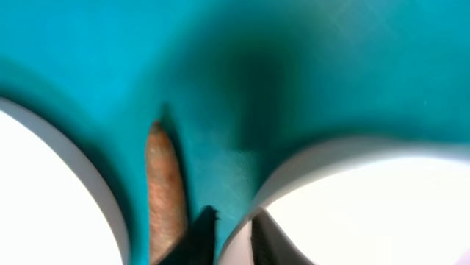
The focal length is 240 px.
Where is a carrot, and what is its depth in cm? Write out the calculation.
Pixel: (169, 219)
Edges: (148, 193), (183, 191)
Size in pixels = sqrt((183 - 148)^2 + (193 - 191)^2) = 35 px
Actual size ≈ 1.7 cm
Depth = focal length * actual size / size in pixels = 240 * 1.7 / 35 = 11.7 cm
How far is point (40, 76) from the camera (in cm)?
12.8
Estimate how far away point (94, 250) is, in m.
0.148
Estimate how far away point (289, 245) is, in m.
0.063
